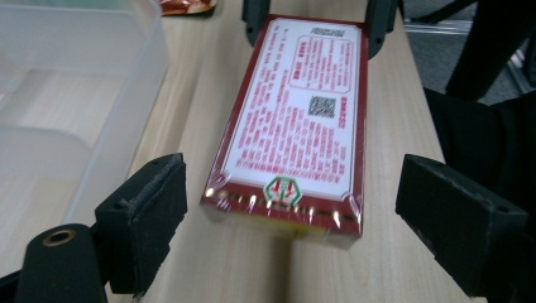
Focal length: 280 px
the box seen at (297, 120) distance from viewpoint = 5 in.
